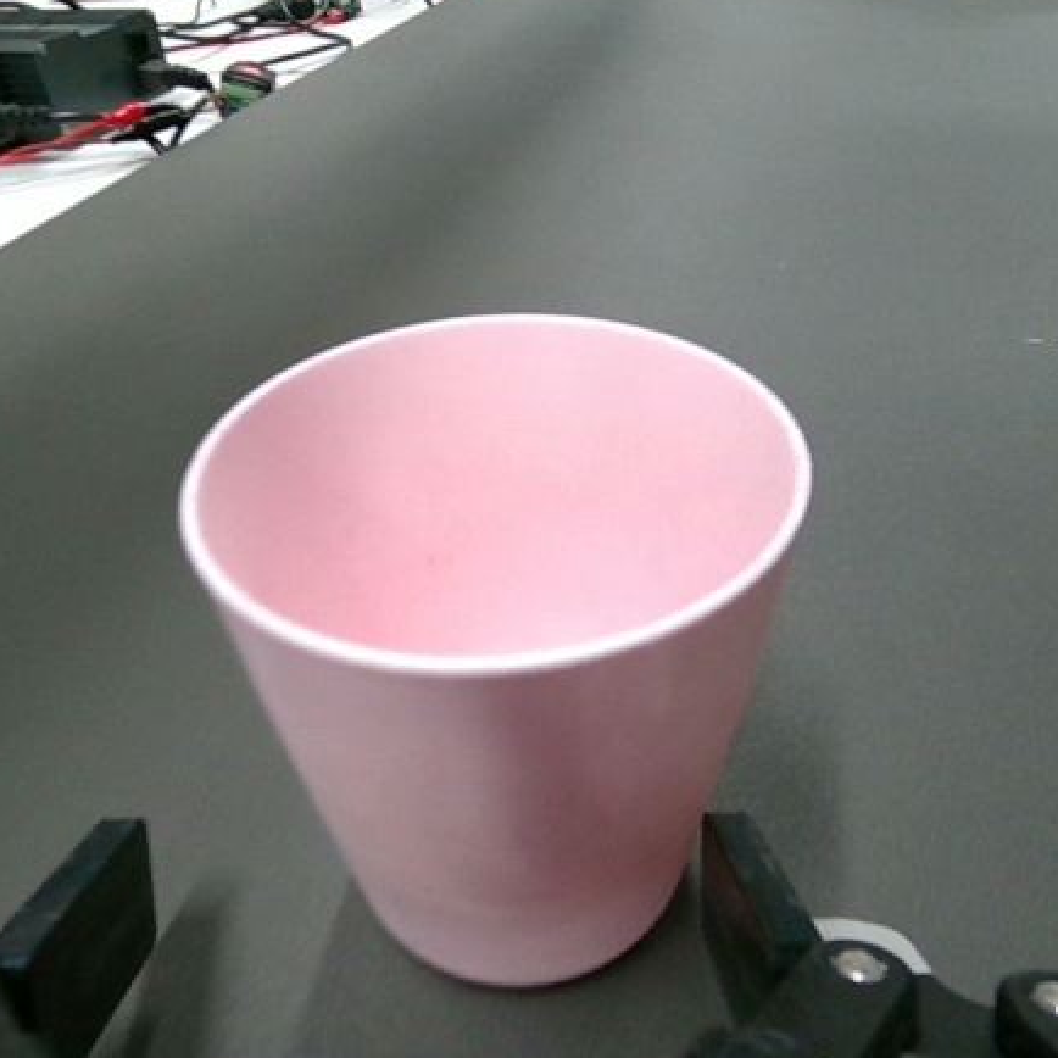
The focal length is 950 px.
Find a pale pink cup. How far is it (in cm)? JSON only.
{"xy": [491, 542], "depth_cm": 15.1}
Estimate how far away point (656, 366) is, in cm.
13.1
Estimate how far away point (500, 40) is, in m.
0.737
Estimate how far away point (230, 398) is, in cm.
30.2
